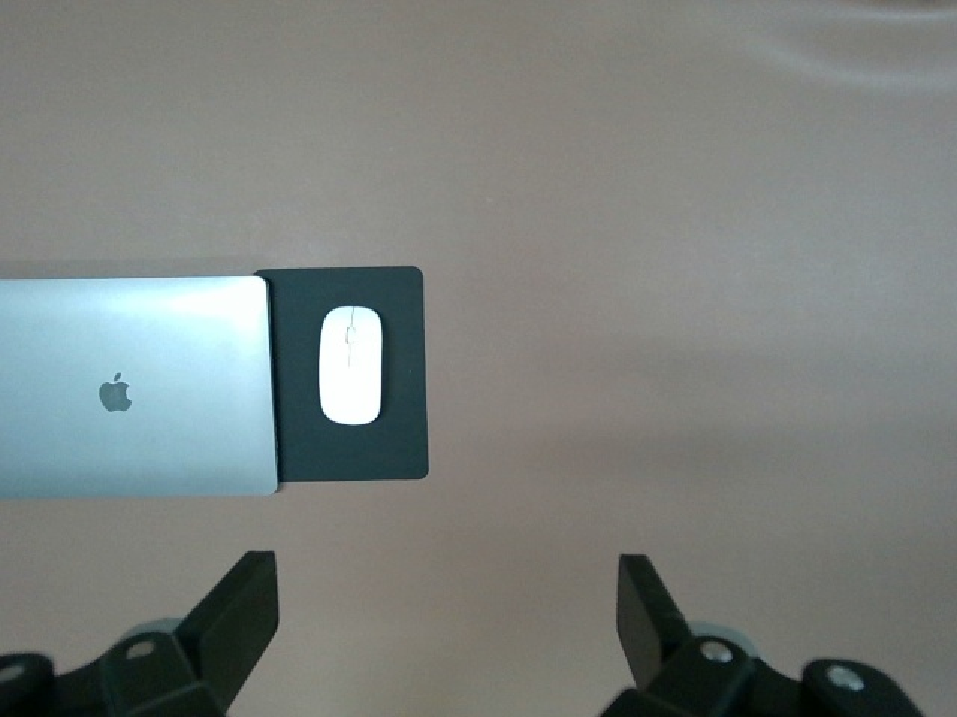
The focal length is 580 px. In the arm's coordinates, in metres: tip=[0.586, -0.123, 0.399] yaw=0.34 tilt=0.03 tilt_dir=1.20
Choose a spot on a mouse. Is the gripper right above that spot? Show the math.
Mouse: at (350, 339)
Going straight down, the gripper lands at: (465, 401)
Gap right in the picture ≈ -0.106 m
Gap up in the picture ≈ 0.063 m
Picture right, in the arm's axes = (cos(yaw), sin(yaw)) = (cos(0.34), sin(0.34)) = (0.943, 0.333)
Picture up, in the arm's axes = (-sin(yaw), cos(yaw)) = (-0.333, 0.943)
Move = gap right × picture right + gap up × picture up = -0.106 × (0.943, 0.333) + 0.063 × (-0.333, 0.943) = (-0.121, 0.024) m
Goal = tip + move = (0.586, -0.123) + (-0.121, 0.024) = (0.465, -0.099) m
Length of the move = √((-0.121)² + 0.024²) = 0.123 m
Lined up (within 0.02 m)? 0.123 ≥ 0.02, so no
